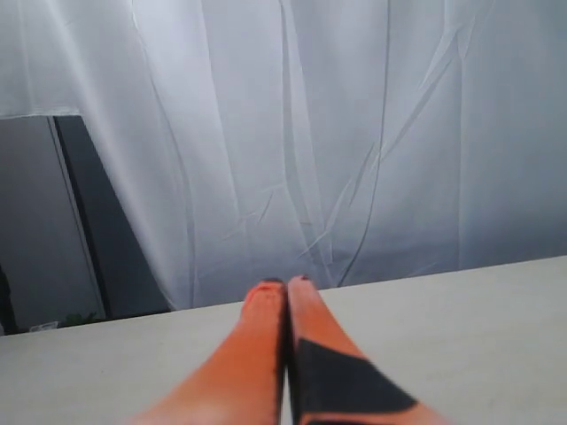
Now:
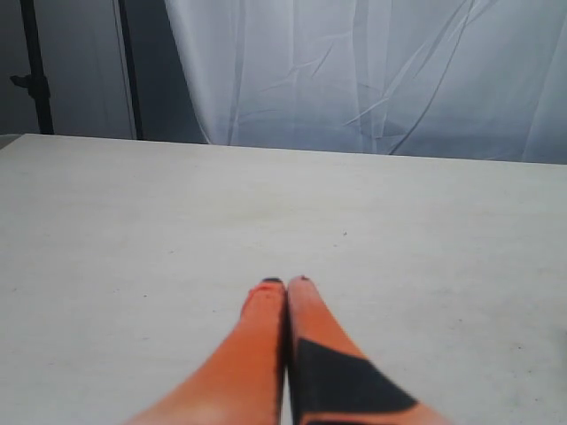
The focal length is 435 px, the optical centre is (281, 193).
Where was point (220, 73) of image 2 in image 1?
[173, 238]
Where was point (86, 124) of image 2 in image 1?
[47, 292]
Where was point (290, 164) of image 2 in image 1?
hidden
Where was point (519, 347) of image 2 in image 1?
out of view
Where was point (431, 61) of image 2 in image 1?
[360, 193]
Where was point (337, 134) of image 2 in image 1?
[292, 268]
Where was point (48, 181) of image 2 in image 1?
[18, 395]
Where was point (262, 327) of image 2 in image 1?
on the gripper
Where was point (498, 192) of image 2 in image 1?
[443, 310]
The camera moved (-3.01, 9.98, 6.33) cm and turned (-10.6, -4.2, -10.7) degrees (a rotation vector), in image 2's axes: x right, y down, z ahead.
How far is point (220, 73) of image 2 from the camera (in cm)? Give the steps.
Same point in image 1: (173, 238)
Lens distortion: small
With the camera's turn undone = (173, 238) rotated by (10.6, 4.2, 10.7) degrees = (207, 140)
Parallax in y = 140 - 73 = 67 px
Pixels from centre = 140 - 193 = -53 px
Depth = (focal length × move down - pixels from centre × move ahead) / parallax = (435 × 9.98 - (-53) × 6.33) / 67 = (4341.3 - (-335.49)) / 67 = 4676.79 / 67 = 69.8 cm
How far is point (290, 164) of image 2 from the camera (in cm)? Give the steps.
Same point in image 1: hidden, so can't triangulate
Estimated depth ≈ 64.2 cm
